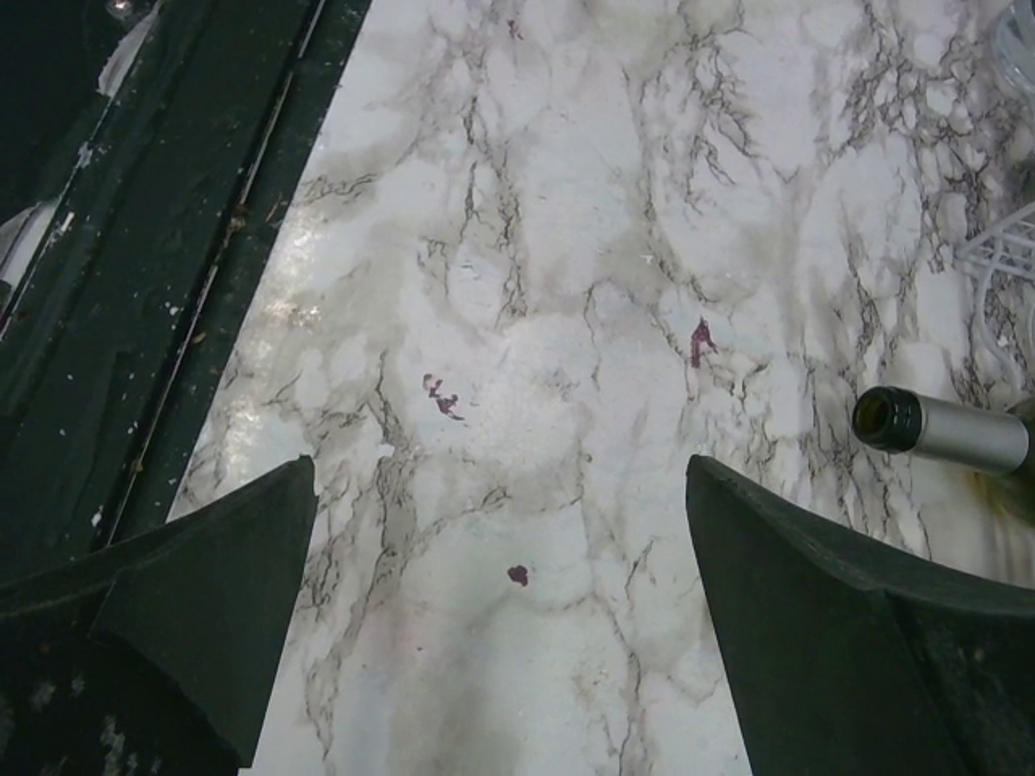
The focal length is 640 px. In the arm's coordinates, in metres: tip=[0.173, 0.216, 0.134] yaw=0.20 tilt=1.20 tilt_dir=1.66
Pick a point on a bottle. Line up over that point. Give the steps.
Bottle: pixel (893, 419)
Where the gripper would land: (433, 530)
Error right in the image ≈ 0.186 m
Error up in the image ≈ 0.042 m
Image right, in the arm's axes = (cos(yaw), sin(yaw)) = (cos(0.20), sin(0.20)) = (0.980, 0.199)
Image up, in the arm's axes = (-sin(yaw), cos(yaw)) = (-0.199, 0.980)
Move = error right × image right + error up × image up = 0.186 × (0.980, 0.199) + 0.042 × (-0.199, 0.980) = (0.174, 0.078) m
Goal = tip + move = (0.173, 0.216) + (0.174, 0.078) = (0.347, 0.294) m
Distance to move = √(0.174² + 0.078²) = 0.191 m
Lined up before the move (within 0.02 m)? 0.191 ≥ 0.02, so no
